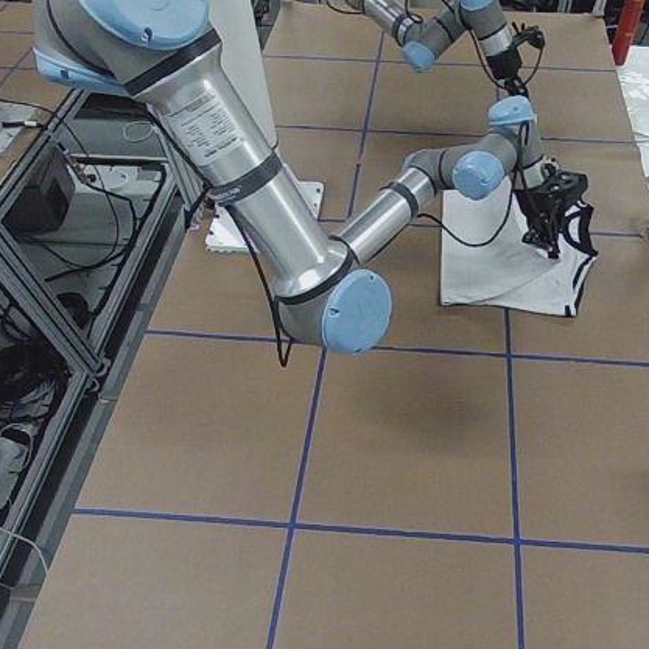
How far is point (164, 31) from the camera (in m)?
0.545
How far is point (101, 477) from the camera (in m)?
1.076
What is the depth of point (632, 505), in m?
1.047
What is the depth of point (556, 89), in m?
1.856
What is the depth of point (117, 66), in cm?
57.8
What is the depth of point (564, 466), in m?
1.091
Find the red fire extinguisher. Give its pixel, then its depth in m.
(626, 24), 2.030 m
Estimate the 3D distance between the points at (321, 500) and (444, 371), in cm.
37.2
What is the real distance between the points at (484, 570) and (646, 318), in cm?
69.3
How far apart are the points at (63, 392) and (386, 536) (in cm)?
157.2
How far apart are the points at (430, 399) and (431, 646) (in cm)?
46.0
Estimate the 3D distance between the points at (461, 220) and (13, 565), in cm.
170.6
